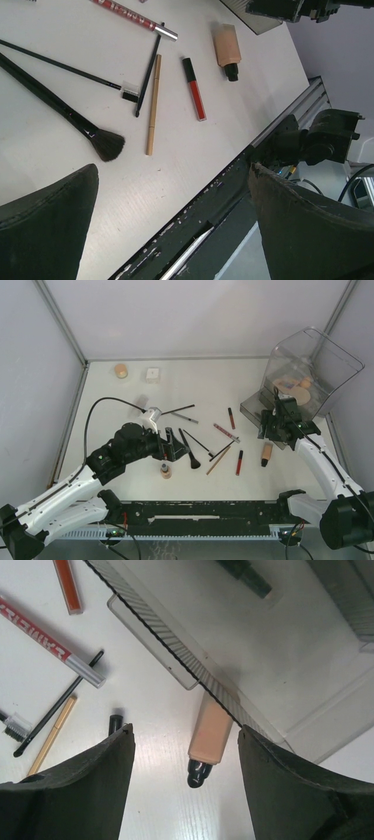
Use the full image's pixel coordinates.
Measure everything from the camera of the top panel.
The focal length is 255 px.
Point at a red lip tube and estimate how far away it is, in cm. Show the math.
Location: (194, 89)
Edges: (185, 58), (202, 120)
Size in pixels = √((202 − 185)² + (120 − 58)²) = 64 px
Physical size ≈ 10.4 cm
Distance from the camera = focal length × physical size ÷ size in pixels = 255 × 10.4 ÷ 64 = 41.4 cm
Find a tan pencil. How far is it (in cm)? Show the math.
Location: (153, 108)
Edges: (149, 155), (158, 54)
Size in pixels = √((158 − 149)² + (155 − 54)²) = 101 px
Physical size ≈ 15.2 cm
Distance from the camera = focal length × physical size ÷ size in pixels = 255 × 15.2 ÷ 101 = 38.4 cm
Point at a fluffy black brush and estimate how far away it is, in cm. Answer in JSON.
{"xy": [41, 93], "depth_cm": 27.8}
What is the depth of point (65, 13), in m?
0.31
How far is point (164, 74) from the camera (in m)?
0.39
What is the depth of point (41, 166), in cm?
27.6
